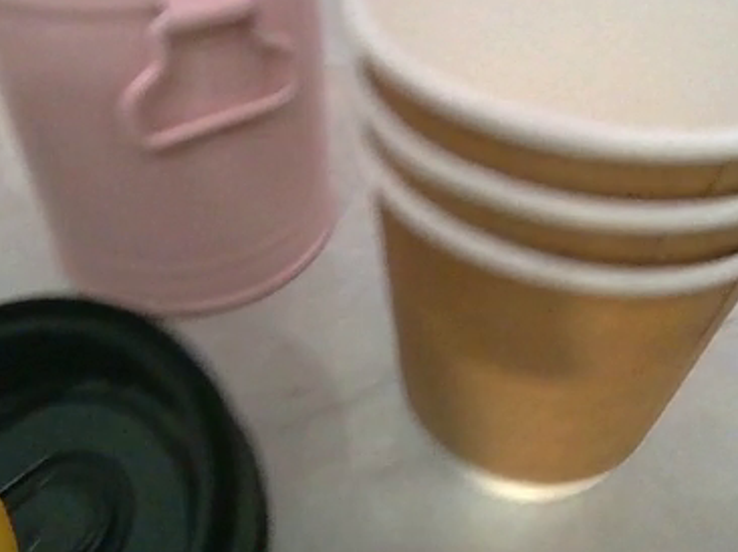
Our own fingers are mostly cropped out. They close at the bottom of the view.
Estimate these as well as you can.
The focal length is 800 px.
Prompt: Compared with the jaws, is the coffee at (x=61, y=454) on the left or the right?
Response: Left

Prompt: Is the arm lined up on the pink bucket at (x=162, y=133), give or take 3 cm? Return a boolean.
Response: False

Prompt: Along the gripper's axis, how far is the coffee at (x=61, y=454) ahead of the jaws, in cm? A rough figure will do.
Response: Around 6 cm

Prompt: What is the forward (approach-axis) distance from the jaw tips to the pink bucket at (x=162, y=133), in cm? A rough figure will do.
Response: Around 11 cm

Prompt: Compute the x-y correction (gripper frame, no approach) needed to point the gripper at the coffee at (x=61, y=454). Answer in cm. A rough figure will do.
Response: 7 cm to the left and 4 cm down

